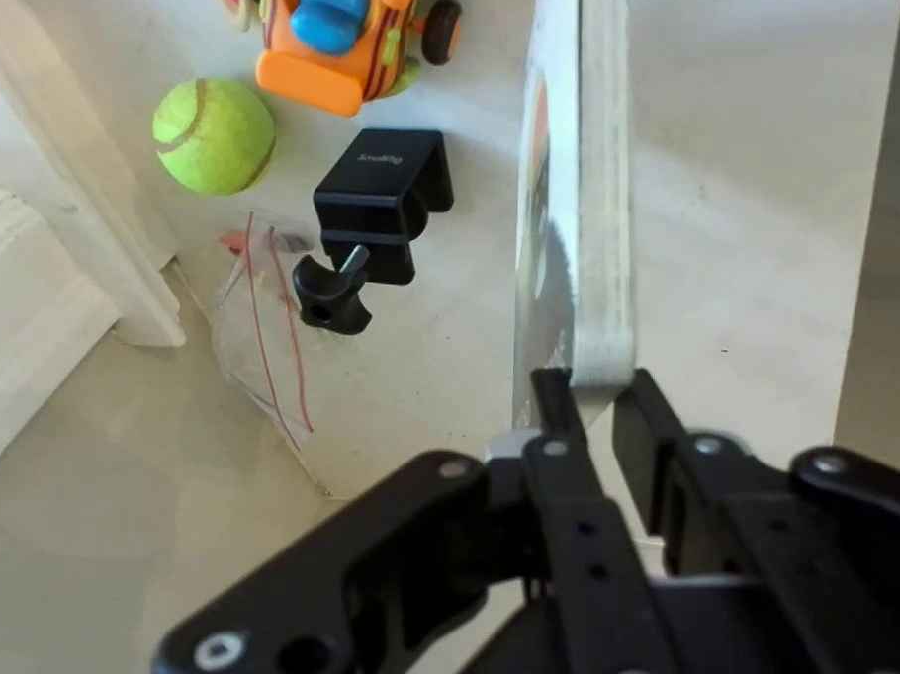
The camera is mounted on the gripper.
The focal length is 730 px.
To place the tennis ball at the black clamp, the robot would have to move it horizontally to the right in the image.
Toward the orange toy car, the black clamp must move in the image in this vertical direction: up.
Shifting the tennis ball at pixel [214, 134] onto where the orange toy car at pixel [340, 37] is means going, along the camera's axes, 3.2 inches to the right, 0.9 inches up and 3.0 inches back.
